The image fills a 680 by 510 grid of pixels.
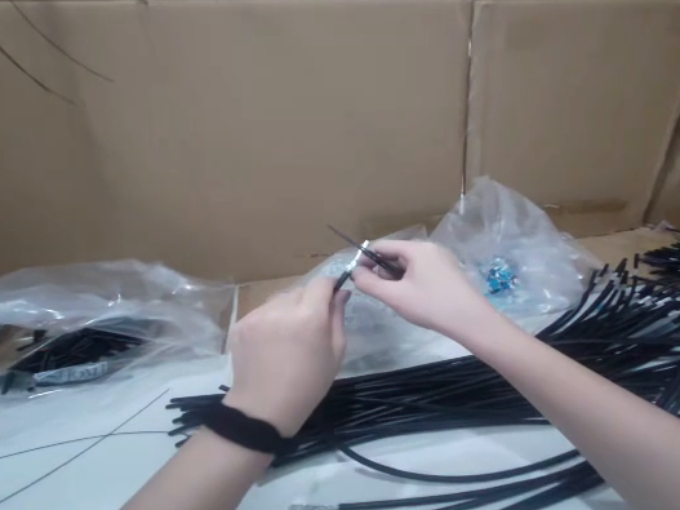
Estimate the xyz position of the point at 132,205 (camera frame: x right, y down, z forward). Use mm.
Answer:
(-258, -84, 534)

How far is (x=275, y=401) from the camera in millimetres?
235

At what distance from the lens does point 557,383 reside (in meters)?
0.23

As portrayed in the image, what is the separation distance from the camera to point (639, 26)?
48.2cm

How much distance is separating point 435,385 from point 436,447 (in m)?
0.06

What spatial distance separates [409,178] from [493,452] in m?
0.43

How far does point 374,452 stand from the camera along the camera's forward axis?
32.3cm

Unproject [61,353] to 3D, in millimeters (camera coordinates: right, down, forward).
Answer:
(-299, 142, 479)

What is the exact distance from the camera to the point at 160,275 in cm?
48.2

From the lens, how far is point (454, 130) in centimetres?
53.4

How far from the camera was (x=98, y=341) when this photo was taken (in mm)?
496

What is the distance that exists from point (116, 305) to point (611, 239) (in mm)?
724

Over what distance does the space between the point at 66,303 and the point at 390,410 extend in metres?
0.31

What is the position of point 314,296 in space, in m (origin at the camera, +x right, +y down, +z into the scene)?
(-0.014, 0.034, 0.257)

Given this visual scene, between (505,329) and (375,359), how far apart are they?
19.8 cm

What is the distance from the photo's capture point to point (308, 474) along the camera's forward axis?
32.1 centimetres

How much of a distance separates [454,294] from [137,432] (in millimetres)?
336

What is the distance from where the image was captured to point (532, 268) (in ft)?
1.64
